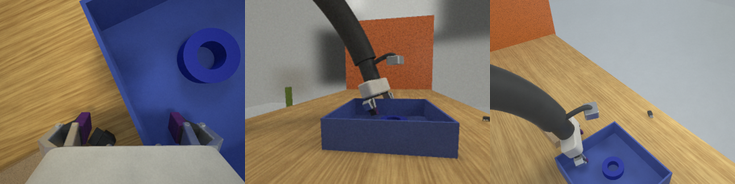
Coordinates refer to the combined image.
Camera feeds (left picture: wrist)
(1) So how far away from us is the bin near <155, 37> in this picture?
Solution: 0.139 meters.
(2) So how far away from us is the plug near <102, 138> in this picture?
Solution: 0.143 meters.
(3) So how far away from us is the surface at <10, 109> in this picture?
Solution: 0.168 meters.
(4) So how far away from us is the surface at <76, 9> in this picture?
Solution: 0.151 meters.
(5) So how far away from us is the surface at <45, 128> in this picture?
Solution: 0.164 meters.
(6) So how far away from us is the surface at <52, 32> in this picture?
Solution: 0.156 meters.
